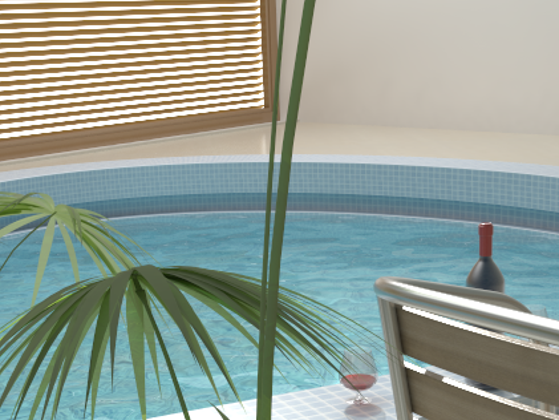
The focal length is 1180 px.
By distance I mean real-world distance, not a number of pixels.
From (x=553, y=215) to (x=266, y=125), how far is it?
4.27 m

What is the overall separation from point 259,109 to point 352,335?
250 inches

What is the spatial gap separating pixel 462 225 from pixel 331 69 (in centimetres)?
388

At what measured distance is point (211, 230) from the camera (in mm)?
7241

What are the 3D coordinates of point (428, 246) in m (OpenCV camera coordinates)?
(0.83, 0.20, 6.55)

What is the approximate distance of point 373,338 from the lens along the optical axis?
15.7 feet

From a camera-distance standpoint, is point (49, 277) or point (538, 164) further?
point (538, 164)

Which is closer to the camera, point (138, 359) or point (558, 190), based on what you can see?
point (138, 359)

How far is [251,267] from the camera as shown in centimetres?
617

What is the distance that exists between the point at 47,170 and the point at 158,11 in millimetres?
3033

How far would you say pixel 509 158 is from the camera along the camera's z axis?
8090 millimetres

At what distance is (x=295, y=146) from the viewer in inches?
360

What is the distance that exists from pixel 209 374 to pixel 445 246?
5251 mm

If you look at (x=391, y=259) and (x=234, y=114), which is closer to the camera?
(x=391, y=259)

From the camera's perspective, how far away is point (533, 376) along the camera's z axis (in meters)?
1.41

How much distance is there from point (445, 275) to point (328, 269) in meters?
0.62

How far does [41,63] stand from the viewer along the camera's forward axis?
9.40 meters

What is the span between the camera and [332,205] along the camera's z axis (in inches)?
306

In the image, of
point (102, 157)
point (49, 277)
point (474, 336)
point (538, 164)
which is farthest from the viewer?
point (102, 157)

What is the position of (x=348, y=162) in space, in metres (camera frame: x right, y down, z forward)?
(0.44, -0.30, 7.57)

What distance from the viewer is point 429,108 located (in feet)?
33.1

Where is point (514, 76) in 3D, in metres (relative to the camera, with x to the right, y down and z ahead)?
(1.89, -1.07, 9.53)

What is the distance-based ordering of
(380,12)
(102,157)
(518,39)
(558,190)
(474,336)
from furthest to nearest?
(380,12), (518,39), (102,157), (558,190), (474,336)
